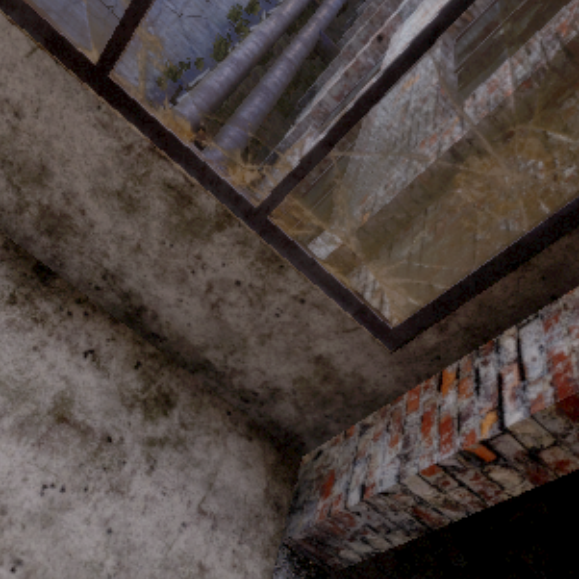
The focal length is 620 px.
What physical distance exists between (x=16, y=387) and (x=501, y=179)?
266cm

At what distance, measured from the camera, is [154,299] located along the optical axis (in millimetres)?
2682

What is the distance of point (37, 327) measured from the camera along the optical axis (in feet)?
8.13

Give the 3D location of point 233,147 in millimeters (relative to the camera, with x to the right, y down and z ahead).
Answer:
(-1030, -2517, 11857)

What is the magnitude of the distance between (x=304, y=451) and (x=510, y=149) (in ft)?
6.86

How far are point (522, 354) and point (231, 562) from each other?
55.2 inches

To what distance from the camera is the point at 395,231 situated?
14.0 feet

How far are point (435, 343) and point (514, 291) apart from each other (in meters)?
0.37

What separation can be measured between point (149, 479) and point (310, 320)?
3.04 ft

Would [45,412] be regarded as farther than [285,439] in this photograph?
No

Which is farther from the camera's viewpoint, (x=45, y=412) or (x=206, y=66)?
(x=206, y=66)

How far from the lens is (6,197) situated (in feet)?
8.38

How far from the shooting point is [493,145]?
3.84 metres

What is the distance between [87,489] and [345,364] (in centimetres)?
117

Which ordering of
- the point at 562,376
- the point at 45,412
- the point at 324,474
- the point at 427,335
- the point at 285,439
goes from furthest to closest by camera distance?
the point at 285,439
the point at 324,474
the point at 427,335
the point at 45,412
the point at 562,376

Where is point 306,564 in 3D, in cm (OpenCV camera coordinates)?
(8, 125, 263)

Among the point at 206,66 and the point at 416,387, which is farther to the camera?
the point at 206,66

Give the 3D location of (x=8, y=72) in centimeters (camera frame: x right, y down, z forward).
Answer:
(-97, -73, 227)

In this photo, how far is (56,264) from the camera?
2689mm

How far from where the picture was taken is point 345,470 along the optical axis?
262 cm

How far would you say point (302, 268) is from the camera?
97.2 inches

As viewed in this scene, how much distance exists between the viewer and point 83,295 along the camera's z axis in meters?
2.74

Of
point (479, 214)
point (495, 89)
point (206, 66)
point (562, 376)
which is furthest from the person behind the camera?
point (206, 66)
